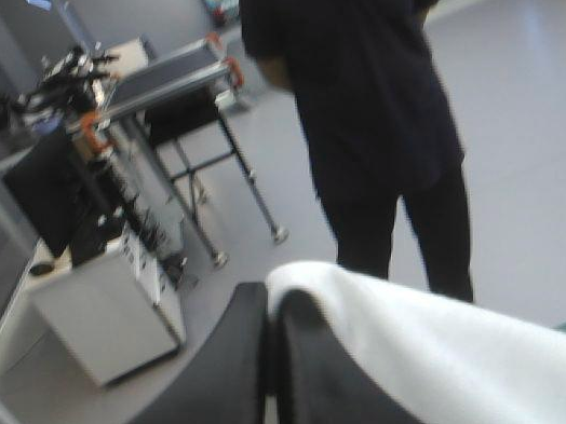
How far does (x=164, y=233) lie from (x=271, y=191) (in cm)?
75.4

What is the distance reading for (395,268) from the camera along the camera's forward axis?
2314mm

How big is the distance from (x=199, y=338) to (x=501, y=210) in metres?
1.420

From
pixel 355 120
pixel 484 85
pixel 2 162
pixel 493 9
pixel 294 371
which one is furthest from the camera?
pixel 493 9

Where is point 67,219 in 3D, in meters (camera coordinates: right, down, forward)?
(-0.868, 0.030, 2.147)

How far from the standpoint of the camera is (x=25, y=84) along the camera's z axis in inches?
200.06

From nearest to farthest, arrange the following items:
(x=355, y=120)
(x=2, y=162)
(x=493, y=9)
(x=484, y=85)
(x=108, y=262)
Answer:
(x=355, y=120)
(x=108, y=262)
(x=2, y=162)
(x=484, y=85)
(x=493, y=9)

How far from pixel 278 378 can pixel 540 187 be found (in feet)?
8.328

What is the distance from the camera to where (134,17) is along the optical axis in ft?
16.424

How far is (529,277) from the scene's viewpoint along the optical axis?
195.6 centimetres

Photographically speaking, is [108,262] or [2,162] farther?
[2,162]

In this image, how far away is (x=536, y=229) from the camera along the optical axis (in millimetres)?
2165

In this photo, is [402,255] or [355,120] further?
[402,255]

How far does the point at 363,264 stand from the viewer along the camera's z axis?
1.474 metres

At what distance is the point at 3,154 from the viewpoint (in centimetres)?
265.3

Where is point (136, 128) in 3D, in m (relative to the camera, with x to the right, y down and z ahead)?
(-0.721, -0.410, 2.598)

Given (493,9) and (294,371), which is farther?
(493,9)

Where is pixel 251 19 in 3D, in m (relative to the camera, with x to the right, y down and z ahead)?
(-0.065, -0.396, 1.078)

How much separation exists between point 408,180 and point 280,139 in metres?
2.895

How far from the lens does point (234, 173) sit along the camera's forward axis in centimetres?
384.5

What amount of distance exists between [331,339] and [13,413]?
9.253 ft

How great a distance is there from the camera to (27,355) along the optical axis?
2.844 m

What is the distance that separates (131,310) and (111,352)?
223mm
